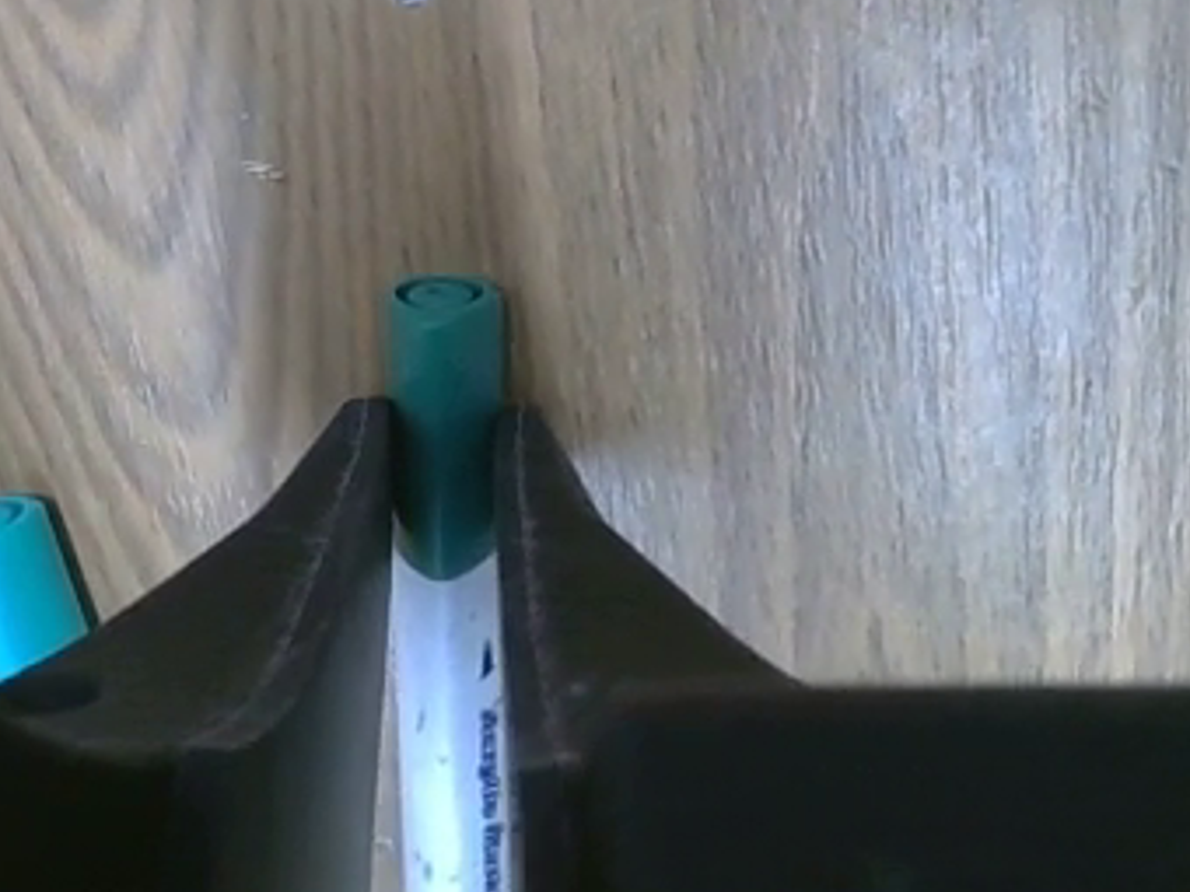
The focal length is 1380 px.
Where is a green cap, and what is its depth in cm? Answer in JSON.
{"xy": [446, 323], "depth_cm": 13.7}
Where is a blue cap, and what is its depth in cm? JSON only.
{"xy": [1, 550], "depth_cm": 15.3}
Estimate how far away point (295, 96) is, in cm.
14.1
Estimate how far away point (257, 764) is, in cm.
6.3
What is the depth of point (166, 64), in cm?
14.0
